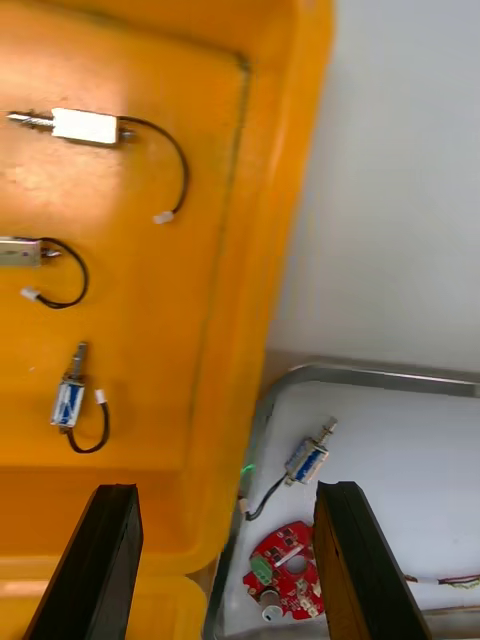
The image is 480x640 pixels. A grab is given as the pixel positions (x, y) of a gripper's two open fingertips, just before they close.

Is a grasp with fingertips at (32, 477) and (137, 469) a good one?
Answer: No

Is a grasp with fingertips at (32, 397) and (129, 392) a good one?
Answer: Yes

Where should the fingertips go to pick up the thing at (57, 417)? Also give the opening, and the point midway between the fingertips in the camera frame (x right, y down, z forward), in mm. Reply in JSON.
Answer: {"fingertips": [[34, 396], [128, 394]], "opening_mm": 56, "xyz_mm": [-92, 53, 244]}

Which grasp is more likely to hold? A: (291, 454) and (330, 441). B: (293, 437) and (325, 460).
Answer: B

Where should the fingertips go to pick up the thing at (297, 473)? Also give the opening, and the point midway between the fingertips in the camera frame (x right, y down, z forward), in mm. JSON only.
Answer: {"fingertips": [[292, 434], [329, 459]], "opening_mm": 39, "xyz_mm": [60, 101, 289]}

